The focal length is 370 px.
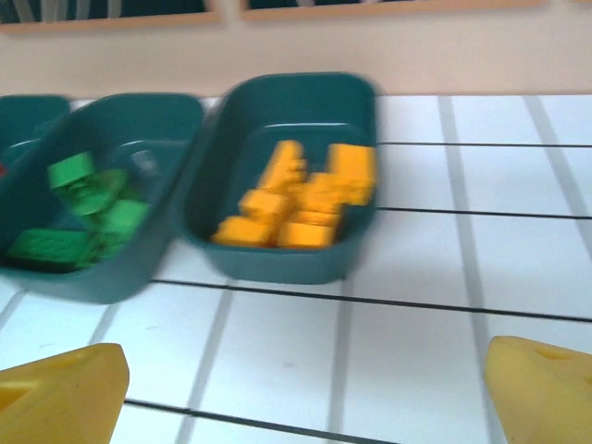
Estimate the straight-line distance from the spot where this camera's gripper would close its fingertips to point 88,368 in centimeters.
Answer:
4.9

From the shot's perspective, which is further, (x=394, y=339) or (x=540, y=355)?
(x=394, y=339)

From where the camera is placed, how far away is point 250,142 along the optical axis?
42.5cm

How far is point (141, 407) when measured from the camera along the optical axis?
10.22 inches

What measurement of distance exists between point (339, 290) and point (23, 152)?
458 millimetres

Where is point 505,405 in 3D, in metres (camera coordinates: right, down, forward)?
(0.049, 0.042, 0.085)

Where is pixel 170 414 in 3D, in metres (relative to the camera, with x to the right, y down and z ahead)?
(-0.088, 0.132, 0.254)

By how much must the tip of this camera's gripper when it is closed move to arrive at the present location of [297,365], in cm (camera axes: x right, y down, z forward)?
(-0.1, 6.8, 17.3)

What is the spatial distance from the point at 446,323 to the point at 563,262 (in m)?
0.116

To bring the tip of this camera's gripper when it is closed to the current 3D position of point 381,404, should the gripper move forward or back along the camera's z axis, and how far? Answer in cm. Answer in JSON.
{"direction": "forward", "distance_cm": 15.0}

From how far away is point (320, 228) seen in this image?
281mm

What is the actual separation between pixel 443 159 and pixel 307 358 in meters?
0.254

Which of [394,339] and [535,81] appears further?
[535,81]

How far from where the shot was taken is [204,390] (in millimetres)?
262

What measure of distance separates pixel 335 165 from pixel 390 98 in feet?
0.717

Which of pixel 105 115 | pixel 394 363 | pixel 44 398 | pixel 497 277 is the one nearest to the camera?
pixel 44 398

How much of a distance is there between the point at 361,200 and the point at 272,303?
11.2 centimetres

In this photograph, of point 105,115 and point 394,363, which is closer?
point 394,363

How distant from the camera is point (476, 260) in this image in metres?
0.305

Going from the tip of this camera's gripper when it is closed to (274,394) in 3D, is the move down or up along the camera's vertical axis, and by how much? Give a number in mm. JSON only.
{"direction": "down", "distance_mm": 84}

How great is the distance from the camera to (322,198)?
320 millimetres

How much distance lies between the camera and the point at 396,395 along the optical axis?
0.246 meters

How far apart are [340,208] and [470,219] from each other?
4.74 inches

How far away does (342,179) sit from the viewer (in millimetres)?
297

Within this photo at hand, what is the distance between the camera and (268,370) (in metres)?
0.267

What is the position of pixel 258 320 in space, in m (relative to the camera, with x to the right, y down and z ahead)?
(-0.030, 0.076, 0.293)

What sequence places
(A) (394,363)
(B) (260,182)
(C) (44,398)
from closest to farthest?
(C) (44,398) → (A) (394,363) → (B) (260,182)
